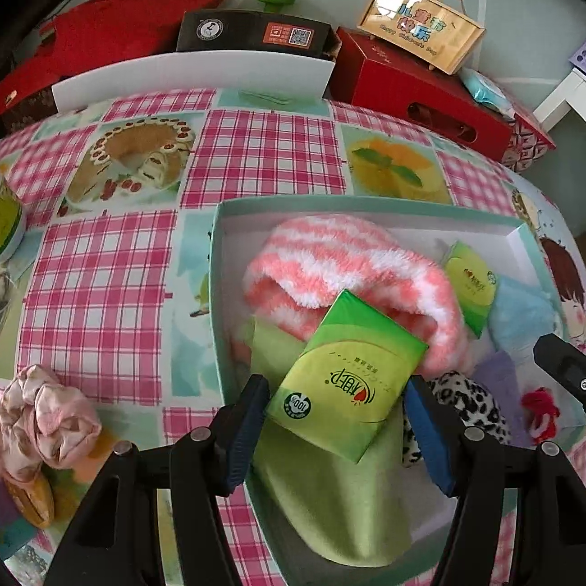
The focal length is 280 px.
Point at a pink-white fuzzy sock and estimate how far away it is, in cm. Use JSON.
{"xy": [335, 266], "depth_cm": 12.1}
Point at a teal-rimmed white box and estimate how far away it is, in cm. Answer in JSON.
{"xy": [362, 205], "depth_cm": 17.0}
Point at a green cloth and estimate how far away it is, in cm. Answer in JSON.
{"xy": [335, 504], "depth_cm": 10.8}
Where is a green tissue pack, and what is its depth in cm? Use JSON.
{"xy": [351, 374], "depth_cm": 10.9}
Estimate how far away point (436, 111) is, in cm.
33.5
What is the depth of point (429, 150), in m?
0.26
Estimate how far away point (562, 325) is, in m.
0.20
